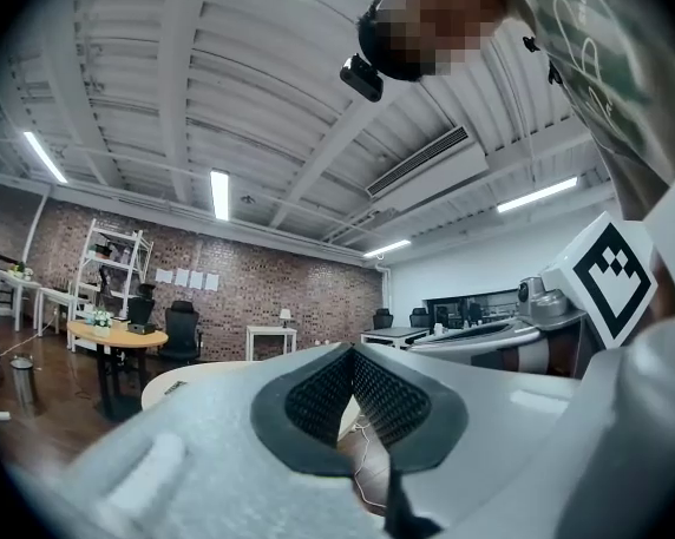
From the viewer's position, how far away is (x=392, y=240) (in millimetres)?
4626

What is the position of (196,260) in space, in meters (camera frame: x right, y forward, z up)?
(-2.590, 2.821, 0.135)

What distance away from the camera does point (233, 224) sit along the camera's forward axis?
9.680 ft

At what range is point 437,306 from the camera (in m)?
3.96

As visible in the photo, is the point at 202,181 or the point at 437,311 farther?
the point at 437,311

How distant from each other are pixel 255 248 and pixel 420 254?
3.66 metres

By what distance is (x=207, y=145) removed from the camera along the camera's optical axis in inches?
66.25

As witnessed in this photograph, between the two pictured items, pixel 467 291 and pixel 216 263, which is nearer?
pixel 216 263

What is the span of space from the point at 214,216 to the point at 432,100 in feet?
11.35

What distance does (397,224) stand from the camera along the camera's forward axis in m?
3.77

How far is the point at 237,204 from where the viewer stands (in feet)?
10.03

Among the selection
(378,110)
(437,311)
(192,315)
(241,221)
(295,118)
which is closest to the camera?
(378,110)

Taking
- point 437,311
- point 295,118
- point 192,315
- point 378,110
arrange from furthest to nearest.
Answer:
point 437,311 → point 192,315 → point 295,118 → point 378,110

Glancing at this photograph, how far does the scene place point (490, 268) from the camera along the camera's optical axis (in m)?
3.05

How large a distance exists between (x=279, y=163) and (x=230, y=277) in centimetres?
225.9

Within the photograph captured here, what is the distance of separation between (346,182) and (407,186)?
0.92 m

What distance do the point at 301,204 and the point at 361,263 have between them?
8.300 feet

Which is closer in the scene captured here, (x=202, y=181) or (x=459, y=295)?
(x=202, y=181)

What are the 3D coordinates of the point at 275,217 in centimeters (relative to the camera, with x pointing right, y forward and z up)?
(-111.8, 302.8, 91.9)

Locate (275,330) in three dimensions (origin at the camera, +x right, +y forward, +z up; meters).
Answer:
(-1.083, 2.981, -1.077)

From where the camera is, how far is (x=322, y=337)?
3985 millimetres

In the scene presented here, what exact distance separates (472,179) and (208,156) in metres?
3.57

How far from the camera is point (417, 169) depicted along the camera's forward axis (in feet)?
5.70
